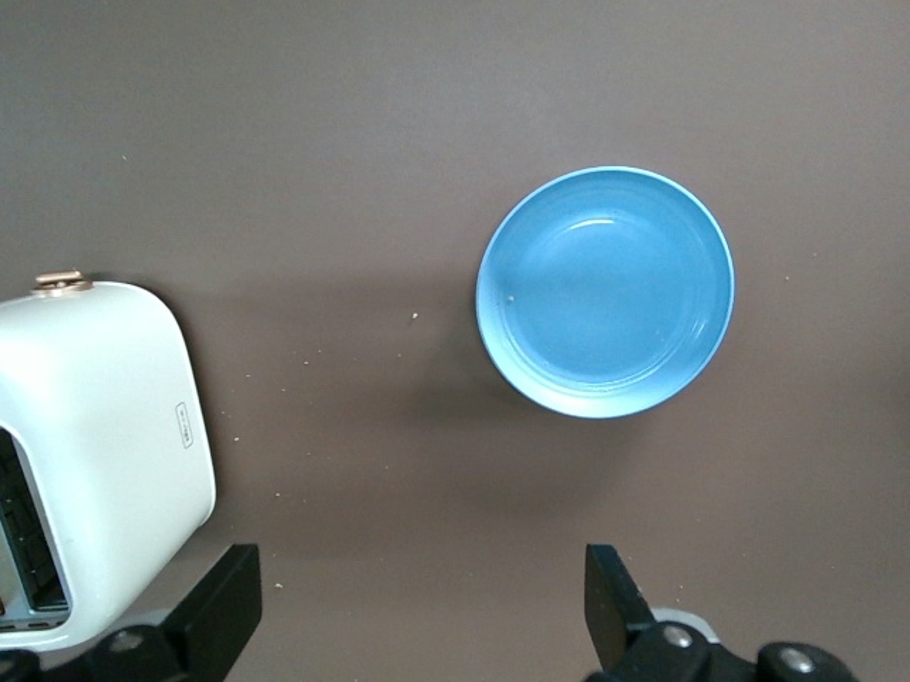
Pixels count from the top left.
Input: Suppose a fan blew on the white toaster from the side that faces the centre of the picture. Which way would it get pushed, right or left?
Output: Left
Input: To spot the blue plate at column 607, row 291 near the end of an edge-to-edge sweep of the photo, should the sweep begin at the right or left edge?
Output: Left
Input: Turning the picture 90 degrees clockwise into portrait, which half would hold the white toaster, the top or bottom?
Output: Top
